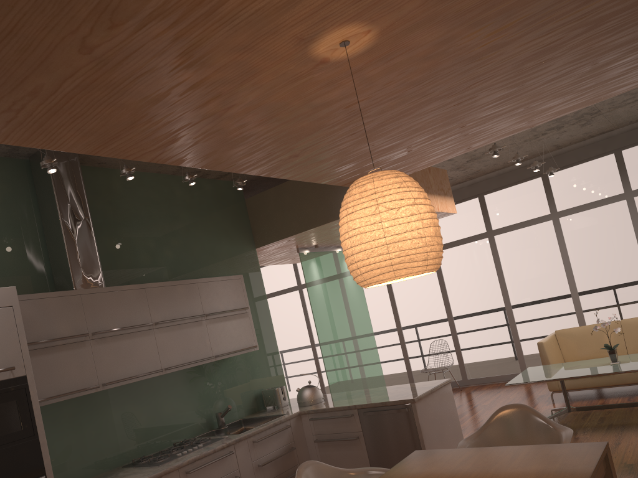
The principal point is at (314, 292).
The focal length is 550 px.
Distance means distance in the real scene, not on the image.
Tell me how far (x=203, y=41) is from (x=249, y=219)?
414cm

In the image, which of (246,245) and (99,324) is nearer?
(99,324)

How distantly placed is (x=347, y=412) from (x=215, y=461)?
1.24m

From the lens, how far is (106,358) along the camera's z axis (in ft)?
13.2

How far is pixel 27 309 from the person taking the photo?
12.0 feet

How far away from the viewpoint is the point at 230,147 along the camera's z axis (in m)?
3.26

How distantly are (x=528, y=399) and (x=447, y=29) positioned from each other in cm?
614

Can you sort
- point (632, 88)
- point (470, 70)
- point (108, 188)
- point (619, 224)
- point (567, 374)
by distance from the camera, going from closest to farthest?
point (470, 70), point (632, 88), point (108, 188), point (567, 374), point (619, 224)

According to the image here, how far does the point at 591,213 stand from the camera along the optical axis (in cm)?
813

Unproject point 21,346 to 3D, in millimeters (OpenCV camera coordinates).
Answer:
(-1736, 323, 3252)

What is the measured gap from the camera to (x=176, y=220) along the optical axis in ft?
17.5

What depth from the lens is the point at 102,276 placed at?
4.25 meters

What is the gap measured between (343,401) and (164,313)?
1793 mm

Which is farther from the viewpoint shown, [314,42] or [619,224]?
[619,224]

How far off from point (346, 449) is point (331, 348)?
2241 mm

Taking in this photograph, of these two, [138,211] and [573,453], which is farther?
[138,211]

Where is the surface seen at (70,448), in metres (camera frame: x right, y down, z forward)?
(-1.81, 1.15, 4.06)

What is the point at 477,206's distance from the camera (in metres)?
9.11

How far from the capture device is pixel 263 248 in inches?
248

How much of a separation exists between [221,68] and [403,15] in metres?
0.77

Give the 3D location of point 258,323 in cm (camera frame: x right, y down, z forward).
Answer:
(-61, 34, 595)

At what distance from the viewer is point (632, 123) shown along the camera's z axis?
25.3 ft

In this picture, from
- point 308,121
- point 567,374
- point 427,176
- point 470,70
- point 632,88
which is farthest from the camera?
point 427,176
